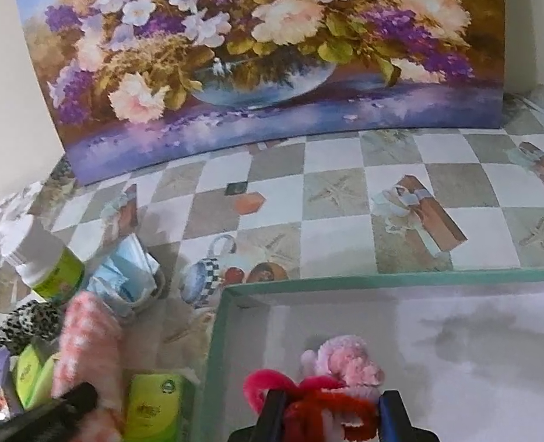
Which is more close to camera, the spot at pixel <115, 182> or the spot at pixel <351, 400>?
Answer:
The spot at pixel <351, 400>
Looking at this photo, what's the depth of the spot at pixel <438, 300>?
Answer:
Approximately 9.5 inches
Please tell me whether the spot at pixel <36, 301> or the spot at pixel <127, 385> is farther from the camera.
Answer:
The spot at pixel <36, 301>
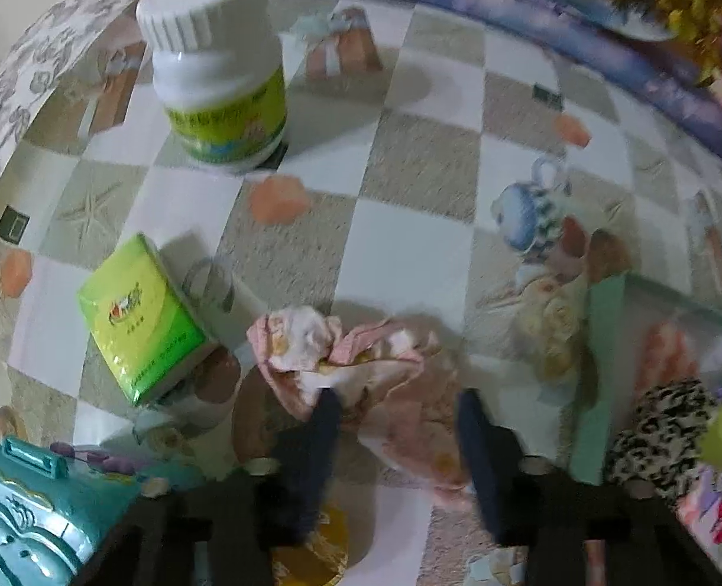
Which is more close to camera, the spot at pixel <666, 196> or the spot at pixel <129, 309>?
Answer:
The spot at pixel <129, 309>
Looking at this photo, what's the depth of the spot at pixel <290, 455>?
Answer:
Approximately 3.2 inches
Please tell me whether the spot at pixel <670, 131> or the spot at pixel <164, 474> is farther from the camera.
Answer:
The spot at pixel <670, 131>
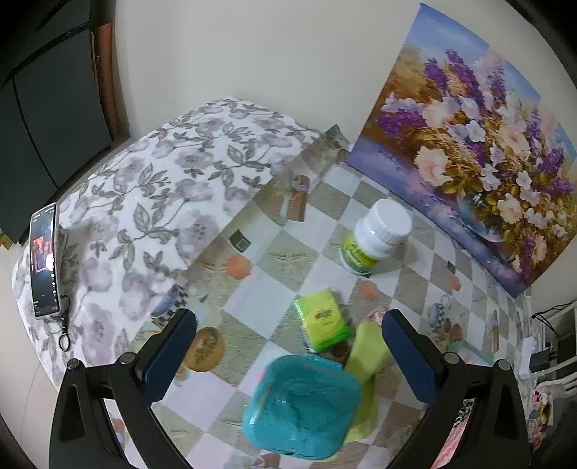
Which is more close to camera, the spot at pixel <205, 235> or the spot at pixel <375, 318>?
Answer:
The spot at pixel <375, 318>
Looking at this photo, what's the depth of the spot at pixel <453, 135>?
Answer:
Approximately 10.9 inches
Please tell me whether the spot at pixel <339, 289> or the spot at pixel <287, 169> is farther from the camera.
Answer:
The spot at pixel <287, 169>
